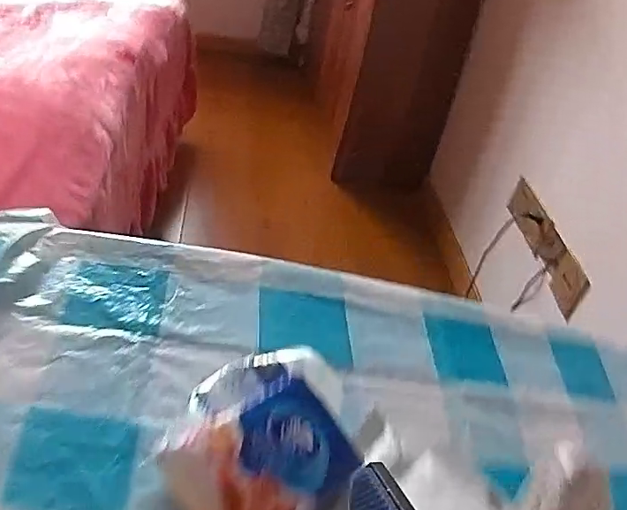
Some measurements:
Need the farther of point (543,263) and point (93,270) from the camera. Point (543,263)
Can you tell if point (505,434) is more than 7in away from the camera? Reply YES or NO. YES
Could you estimate how far point (489,165) is from the camera? 52.3in
Point (573,70) closer than 93in to the lens? Reply YES or NO. YES
